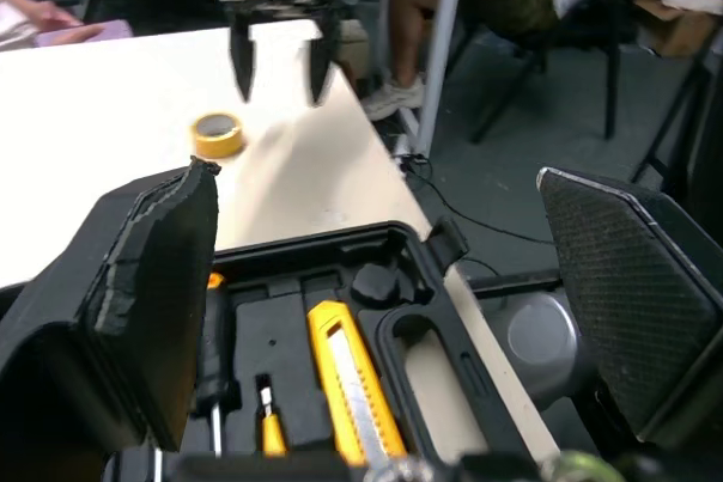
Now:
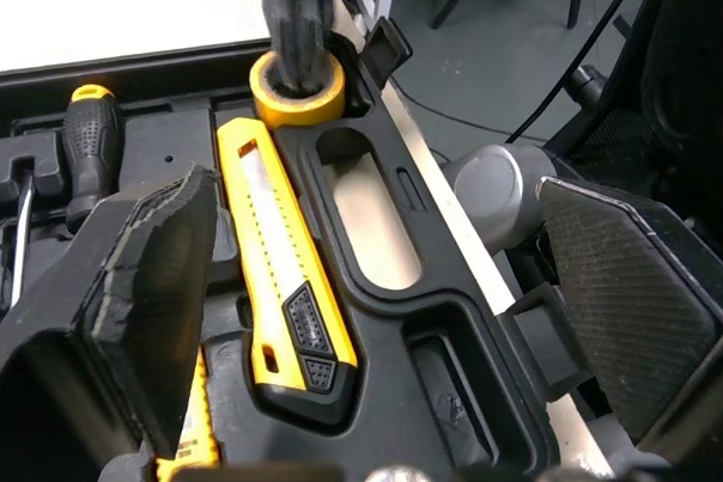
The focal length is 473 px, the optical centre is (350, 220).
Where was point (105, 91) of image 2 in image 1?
[221, 278]
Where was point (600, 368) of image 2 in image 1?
on the gripper
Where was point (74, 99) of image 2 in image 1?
hidden
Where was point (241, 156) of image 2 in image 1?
[329, 336]
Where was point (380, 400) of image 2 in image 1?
out of view
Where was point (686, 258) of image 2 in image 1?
on the gripper
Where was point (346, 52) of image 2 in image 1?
[411, 238]
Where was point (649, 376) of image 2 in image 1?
on the gripper
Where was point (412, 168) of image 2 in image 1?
[474, 352]
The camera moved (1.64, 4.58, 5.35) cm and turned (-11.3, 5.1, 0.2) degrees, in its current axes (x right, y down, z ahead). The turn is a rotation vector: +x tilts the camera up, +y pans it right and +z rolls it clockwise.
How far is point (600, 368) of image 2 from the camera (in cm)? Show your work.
Match in image 1: it moves with the camera, so can't triangulate
Depth by eye ≈ 8.0 cm
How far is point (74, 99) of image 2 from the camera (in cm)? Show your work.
Match in image 1: hidden, so can't triangulate
Depth by eye ≈ 23.0 cm
